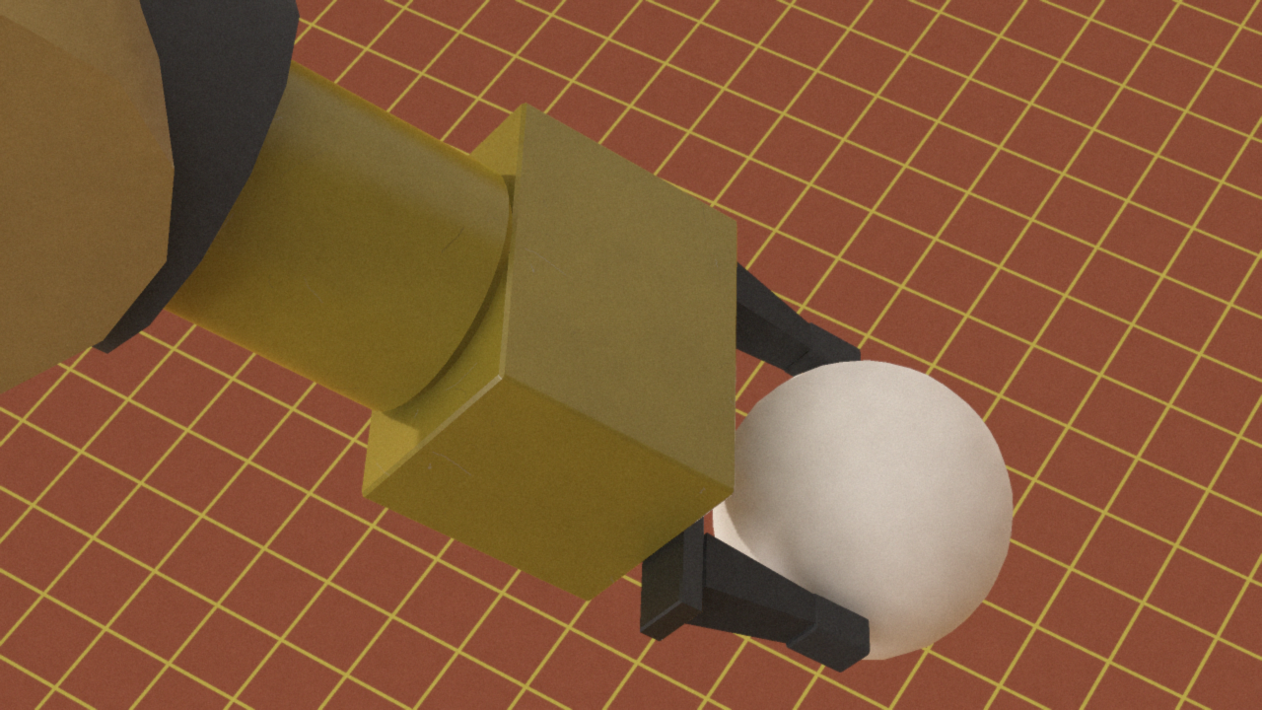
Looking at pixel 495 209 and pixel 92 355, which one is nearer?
pixel 495 209

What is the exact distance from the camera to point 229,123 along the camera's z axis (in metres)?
0.473

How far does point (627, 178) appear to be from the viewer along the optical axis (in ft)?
1.821

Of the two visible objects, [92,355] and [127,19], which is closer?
[127,19]

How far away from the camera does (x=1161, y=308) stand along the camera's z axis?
888 millimetres

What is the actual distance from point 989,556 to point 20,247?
22.4 cm

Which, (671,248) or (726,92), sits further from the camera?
(726,92)

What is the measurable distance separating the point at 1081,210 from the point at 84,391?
34.6cm

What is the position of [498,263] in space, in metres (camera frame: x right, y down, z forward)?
(-0.026, -0.018, 0.514)

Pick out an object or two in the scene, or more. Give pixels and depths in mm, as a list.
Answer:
- ball (873, 498): 555 mm

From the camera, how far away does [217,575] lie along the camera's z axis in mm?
829

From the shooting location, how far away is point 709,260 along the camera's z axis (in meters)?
0.558

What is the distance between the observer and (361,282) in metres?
0.502

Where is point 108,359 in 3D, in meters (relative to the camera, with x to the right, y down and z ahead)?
(-0.175, 0.001, 0.883)

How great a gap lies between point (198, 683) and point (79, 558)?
0.063m

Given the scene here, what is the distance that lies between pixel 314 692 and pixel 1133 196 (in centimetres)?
33.5

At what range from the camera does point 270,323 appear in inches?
19.87

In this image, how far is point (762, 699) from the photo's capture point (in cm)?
79.8
